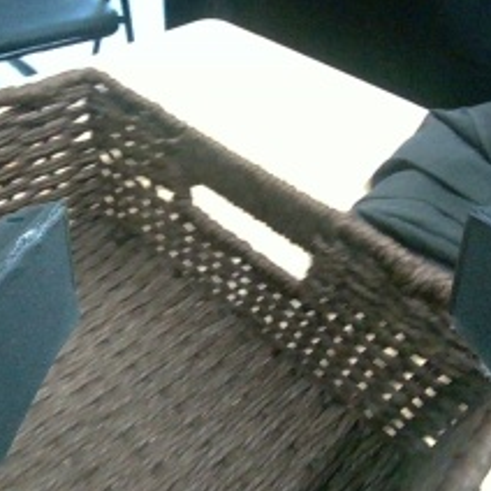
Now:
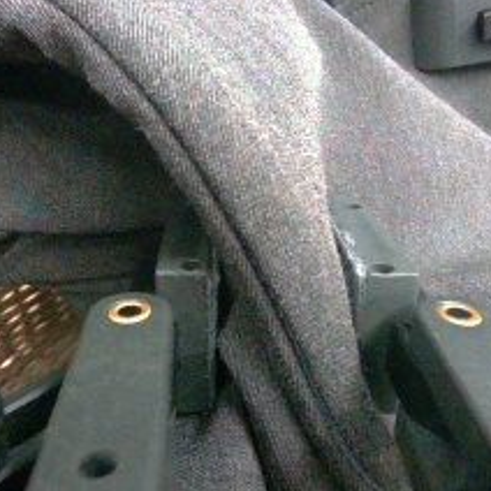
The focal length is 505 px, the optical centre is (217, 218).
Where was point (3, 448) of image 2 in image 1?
on the gripper
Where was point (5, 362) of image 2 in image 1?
hidden
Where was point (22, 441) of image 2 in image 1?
on the gripper
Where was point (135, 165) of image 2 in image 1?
out of view
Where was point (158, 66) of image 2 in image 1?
out of view
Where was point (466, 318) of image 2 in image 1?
out of view
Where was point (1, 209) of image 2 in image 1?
out of view
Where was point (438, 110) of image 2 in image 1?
out of view
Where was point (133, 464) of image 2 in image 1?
out of view
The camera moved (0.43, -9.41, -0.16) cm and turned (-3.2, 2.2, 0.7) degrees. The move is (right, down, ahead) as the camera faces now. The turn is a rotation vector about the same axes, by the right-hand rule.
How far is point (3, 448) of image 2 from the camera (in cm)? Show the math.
In image 1: it moves with the camera, so can't triangulate
Depth by eye: about 6.1 cm
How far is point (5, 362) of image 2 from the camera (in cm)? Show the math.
In image 1: hidden, so can't triangulate
Depth by eye: about 32.4 cm
